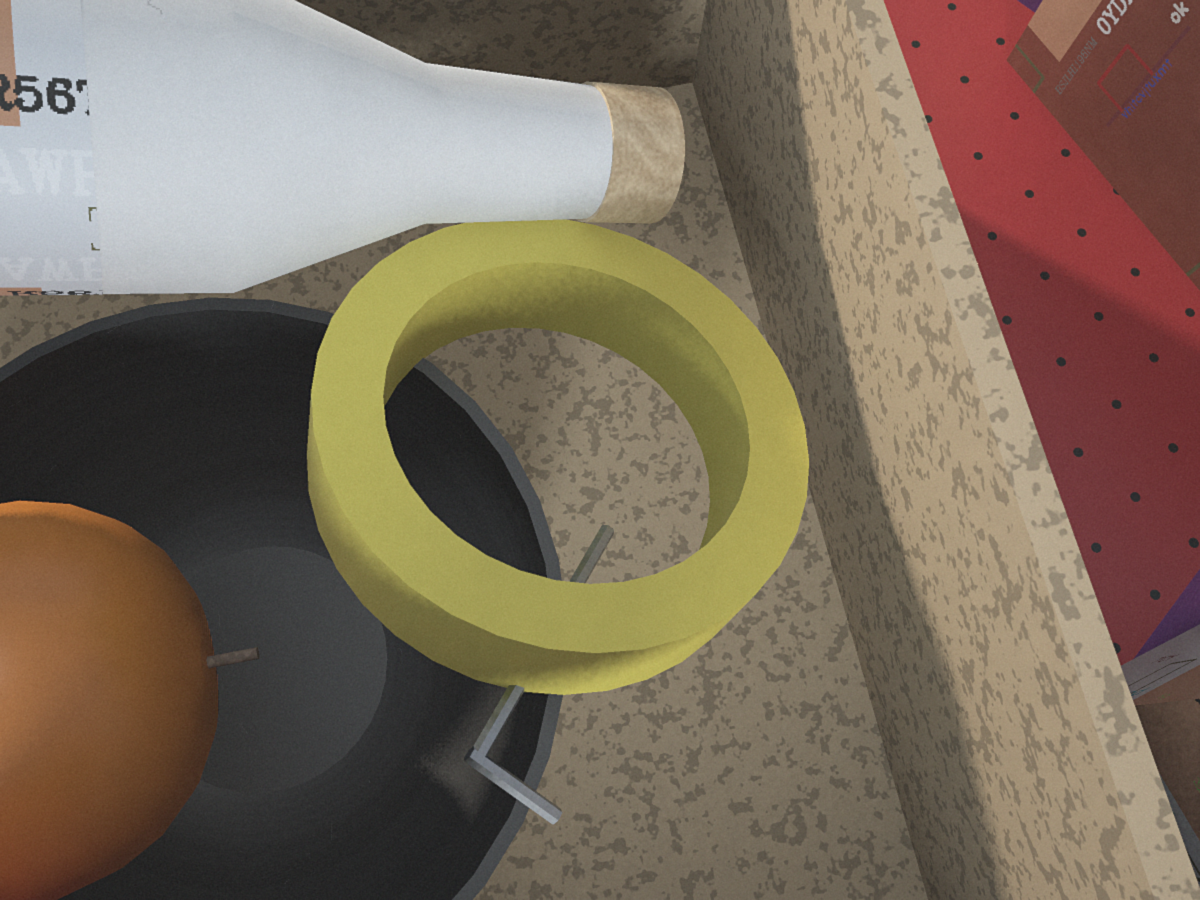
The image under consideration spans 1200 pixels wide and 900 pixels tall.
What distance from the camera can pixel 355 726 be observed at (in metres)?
0.268

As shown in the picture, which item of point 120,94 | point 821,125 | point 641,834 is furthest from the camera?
point 641,834

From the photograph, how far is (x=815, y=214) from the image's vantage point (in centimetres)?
23.9

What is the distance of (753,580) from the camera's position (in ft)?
0.671

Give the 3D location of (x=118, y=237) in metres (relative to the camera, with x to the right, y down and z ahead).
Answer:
(-0.081, -0.036, 0.178)

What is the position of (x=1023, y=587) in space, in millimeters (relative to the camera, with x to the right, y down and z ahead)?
(70, 23, 175)

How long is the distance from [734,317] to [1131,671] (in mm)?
136

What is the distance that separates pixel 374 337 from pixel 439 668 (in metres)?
0.097

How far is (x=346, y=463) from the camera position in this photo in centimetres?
19.4

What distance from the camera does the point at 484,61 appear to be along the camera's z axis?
0.973 feet

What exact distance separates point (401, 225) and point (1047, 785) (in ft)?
0.519

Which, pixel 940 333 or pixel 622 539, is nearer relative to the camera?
pixel 940 333

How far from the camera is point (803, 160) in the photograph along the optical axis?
0.240m

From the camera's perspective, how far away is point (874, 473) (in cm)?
23.6

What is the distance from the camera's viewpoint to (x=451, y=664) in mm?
203

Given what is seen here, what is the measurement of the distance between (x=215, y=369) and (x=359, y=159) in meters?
0.089

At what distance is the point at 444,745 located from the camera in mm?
257

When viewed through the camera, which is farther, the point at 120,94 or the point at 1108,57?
the point at 1108,57

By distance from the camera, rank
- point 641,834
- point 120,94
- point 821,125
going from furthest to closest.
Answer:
1. point 641,834
2. point 821,125
3. point 120,94

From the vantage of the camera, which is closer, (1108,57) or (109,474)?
(109,474)

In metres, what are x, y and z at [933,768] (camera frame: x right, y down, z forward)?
(0.075, 0.072, 0.238)

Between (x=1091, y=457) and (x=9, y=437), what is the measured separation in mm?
281

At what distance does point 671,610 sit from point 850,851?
0.110 metres
